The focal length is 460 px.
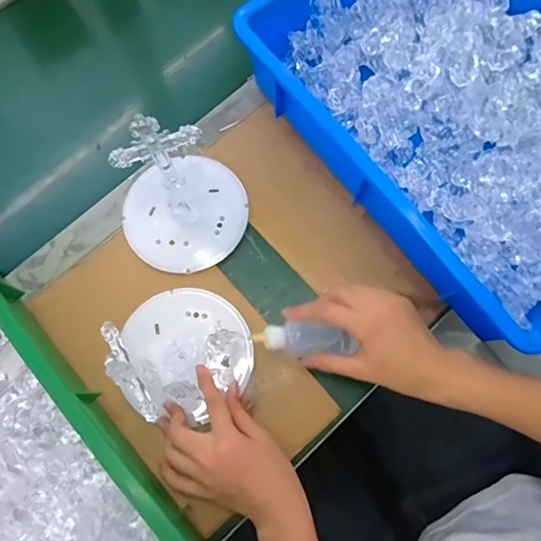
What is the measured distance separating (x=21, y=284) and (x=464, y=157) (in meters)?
0.47

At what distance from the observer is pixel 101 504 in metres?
0.39

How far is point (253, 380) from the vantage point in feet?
1.49

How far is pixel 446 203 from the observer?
0.45 metres

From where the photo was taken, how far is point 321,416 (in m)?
0.44

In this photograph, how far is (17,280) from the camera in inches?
19.09

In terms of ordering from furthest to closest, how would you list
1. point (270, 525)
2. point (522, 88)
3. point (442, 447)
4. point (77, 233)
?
point (442, 447) → point (77, 233) → point (522, 88) → point (270, 525)

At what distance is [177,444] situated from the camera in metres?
0.40

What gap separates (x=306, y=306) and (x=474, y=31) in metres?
0.31

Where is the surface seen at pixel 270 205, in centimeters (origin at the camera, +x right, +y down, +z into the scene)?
(0.0, -6.9, 49.5)

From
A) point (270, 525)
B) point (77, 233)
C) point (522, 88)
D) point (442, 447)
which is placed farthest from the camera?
point (442, 447)

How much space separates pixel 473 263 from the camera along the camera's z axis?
0.44m

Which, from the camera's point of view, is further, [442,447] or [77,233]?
[442,447]

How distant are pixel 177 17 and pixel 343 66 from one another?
113.6 centimetres

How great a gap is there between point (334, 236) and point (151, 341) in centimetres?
21.5

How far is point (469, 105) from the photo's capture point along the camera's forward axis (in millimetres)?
455

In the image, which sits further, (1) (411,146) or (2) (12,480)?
(1) (411,146)

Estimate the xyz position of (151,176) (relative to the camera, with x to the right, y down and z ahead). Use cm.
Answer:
(-12.6, -10.0, 49.2)

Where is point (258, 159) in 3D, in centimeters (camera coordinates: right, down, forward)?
(-1.3, -12.1, 50.8)

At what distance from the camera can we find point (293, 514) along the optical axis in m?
0.38

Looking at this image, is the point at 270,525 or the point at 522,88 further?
the point at 522,88

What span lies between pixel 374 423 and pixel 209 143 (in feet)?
1.41

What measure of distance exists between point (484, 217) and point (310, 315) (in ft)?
0.62
